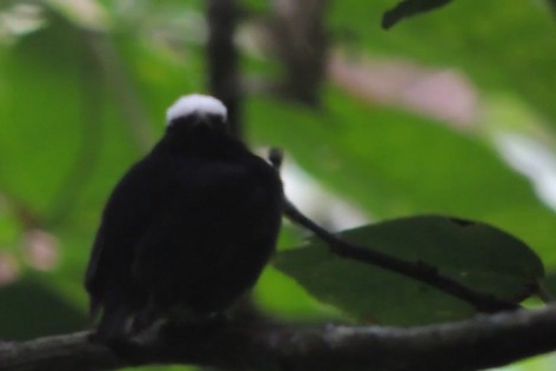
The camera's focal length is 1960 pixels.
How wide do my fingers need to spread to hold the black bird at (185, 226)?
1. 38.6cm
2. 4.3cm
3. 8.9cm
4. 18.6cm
2. 4.3cm
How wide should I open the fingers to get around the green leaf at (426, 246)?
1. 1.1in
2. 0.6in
1. 1.1in
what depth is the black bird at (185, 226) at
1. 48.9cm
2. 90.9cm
1. 48.9cm
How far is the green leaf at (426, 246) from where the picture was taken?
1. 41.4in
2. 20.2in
2. 20.2in
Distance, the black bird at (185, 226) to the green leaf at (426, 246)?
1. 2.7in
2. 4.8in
1. 2.7in
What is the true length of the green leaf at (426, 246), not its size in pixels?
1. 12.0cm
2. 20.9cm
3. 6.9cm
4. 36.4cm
3. 6.9cm
